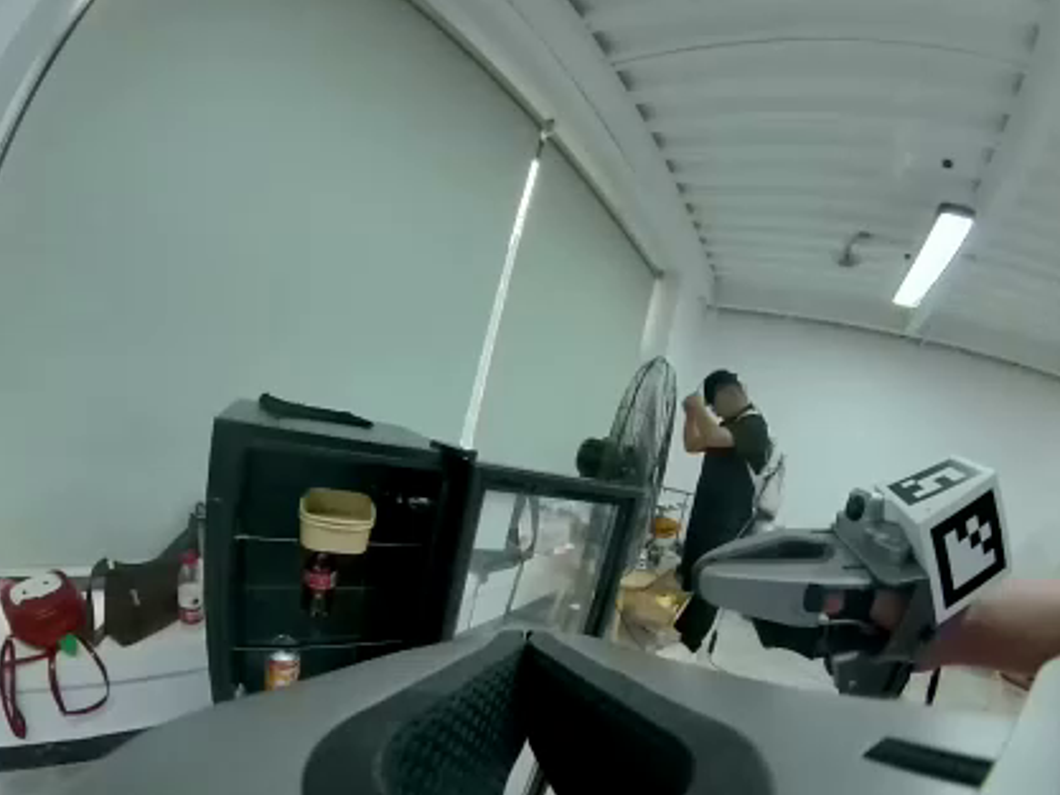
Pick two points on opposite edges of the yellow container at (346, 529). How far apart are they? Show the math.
Real size ~ 10.6 cm
Edges: (301, 518), (372, 526)
Size in the image = sqrt((372 - 301)**2 + (526 - 518)**2) = 71 px
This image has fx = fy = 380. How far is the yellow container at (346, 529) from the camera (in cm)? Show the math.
Depth = focal length * real size / size in the image = 380 * 10.6 / 71 = 56.7 cm
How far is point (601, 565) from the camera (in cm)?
79.0
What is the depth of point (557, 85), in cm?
151.4
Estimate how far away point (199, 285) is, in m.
0.839
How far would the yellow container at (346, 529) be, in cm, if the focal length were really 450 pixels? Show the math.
Depth = focal length * real size / size in the image = 450 * 10.6 / 71 = 67.2 cm
